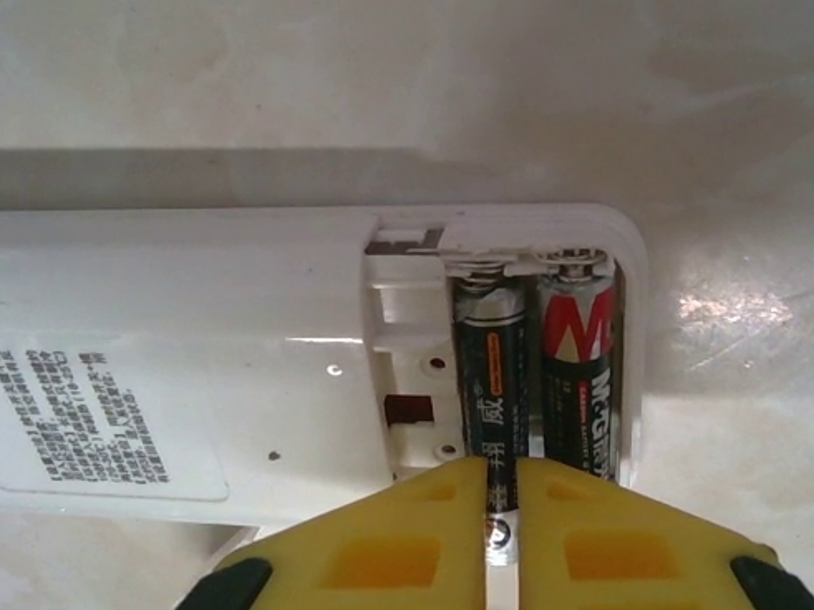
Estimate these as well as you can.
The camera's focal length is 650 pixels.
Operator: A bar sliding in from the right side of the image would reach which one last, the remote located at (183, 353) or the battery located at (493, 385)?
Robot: The remote
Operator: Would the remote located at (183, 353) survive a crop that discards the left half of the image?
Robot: No
